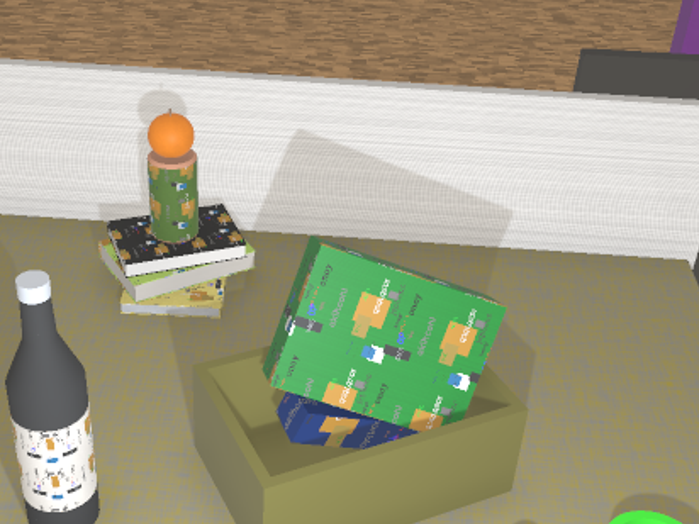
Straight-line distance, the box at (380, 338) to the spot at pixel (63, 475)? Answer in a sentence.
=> The 3D distance between the box at (380, 338) and the spot at pixel (63, 475) comes to 34.8 cm.
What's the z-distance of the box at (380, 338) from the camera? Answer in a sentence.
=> From where the picture was taken, the box at (380, 338) is about 108.9 cm away.
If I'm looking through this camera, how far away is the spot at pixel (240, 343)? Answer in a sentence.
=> The depth at the spot at pixel (240, 343) is 136.2 cm.
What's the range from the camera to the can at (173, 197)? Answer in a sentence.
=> The can at (173, 197) has a depth from the camera of 138.5 cm.
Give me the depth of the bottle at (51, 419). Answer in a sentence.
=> The range from the camera to the bottle at (51, 419) is 98.0 cm.
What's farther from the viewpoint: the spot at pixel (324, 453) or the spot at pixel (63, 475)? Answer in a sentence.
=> Of the spot at pixel (324, 453) and the spot at pixel (63, 475), the one farther from the camera is the spot at pixel (324, 453).
